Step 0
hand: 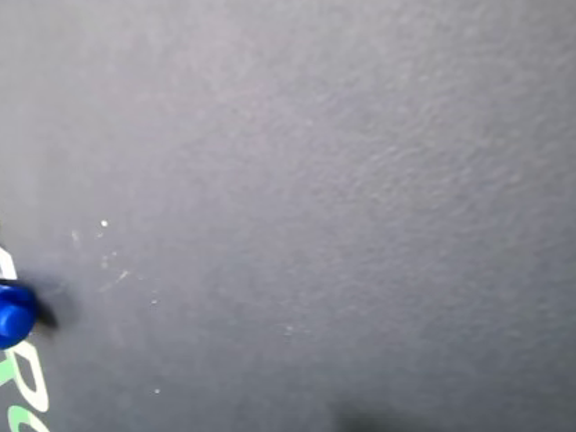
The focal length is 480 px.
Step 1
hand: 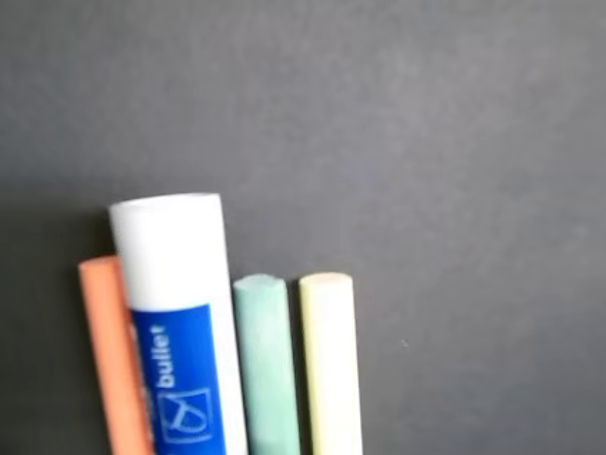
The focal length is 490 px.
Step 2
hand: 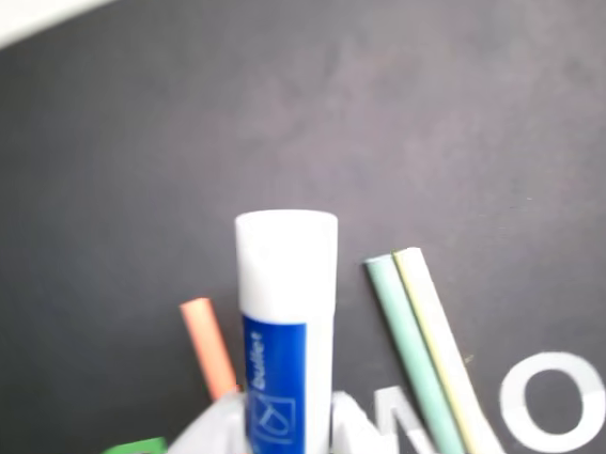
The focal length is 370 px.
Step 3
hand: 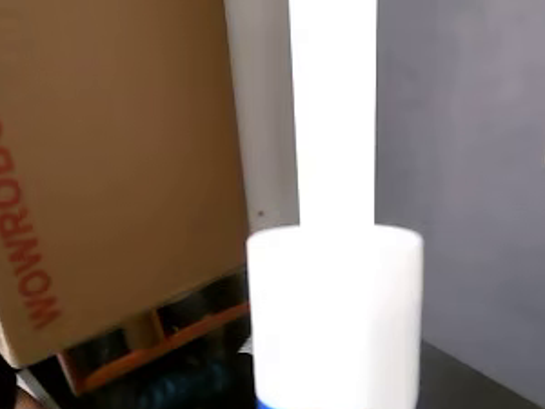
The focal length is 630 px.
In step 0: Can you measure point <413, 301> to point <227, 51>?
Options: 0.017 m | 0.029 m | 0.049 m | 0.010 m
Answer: 0.049 m
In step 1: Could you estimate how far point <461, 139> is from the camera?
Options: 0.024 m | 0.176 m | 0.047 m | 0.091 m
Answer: 0.091 m
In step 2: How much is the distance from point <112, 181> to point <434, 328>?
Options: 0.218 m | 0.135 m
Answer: 0.135 m
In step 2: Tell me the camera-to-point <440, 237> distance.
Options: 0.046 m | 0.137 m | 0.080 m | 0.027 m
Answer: 0.137 m
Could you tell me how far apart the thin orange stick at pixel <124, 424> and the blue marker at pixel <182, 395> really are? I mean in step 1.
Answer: 0.018 m
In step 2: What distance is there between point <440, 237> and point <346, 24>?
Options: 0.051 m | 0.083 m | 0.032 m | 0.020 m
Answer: 0.083 m
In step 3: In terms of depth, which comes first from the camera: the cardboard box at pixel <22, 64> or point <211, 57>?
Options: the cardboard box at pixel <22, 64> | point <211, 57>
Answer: the cardboard box at pixel <22, 64>
